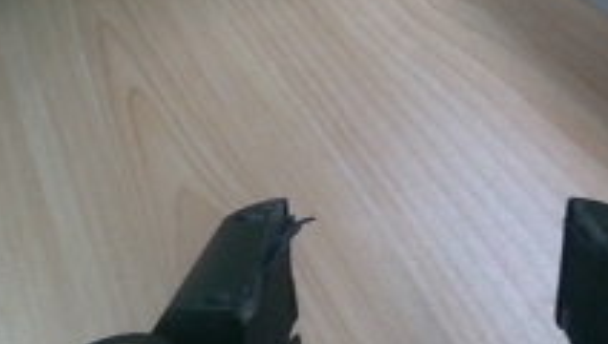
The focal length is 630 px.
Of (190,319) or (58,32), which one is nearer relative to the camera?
(190,319)

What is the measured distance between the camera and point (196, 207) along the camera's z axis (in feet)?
0.727

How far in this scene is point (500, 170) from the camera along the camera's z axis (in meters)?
0.195

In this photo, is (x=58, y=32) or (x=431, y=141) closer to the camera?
(x=431, y=141)

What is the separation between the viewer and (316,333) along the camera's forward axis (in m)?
0.184

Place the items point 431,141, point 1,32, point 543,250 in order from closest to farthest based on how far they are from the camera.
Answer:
point 543,250, point 431,141, point 1,32

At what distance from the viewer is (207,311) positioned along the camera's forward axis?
0.229 feet

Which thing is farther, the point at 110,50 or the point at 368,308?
the point at 110,50

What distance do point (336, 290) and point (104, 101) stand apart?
13.3 cm

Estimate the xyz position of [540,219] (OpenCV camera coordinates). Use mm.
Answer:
(72, 14, 182)

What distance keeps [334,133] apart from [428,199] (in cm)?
4.4

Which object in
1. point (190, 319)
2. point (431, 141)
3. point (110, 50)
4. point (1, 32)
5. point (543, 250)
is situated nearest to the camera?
point (190, 319)

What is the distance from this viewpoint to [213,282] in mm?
76

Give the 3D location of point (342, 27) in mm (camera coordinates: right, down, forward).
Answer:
(16, -57, 249)

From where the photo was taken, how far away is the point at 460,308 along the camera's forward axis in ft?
0.575

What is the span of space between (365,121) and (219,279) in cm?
15.1

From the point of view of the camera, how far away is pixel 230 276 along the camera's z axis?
77 millimetres

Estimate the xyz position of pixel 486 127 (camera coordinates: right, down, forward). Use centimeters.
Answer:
(6.1, -1.5, 20.5)

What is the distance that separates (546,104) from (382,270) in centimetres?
8.0

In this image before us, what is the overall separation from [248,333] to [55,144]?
21.1cm

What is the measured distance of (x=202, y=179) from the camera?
8.99 inches

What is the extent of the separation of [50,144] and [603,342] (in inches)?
9.02

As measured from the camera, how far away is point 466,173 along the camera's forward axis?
0.198m
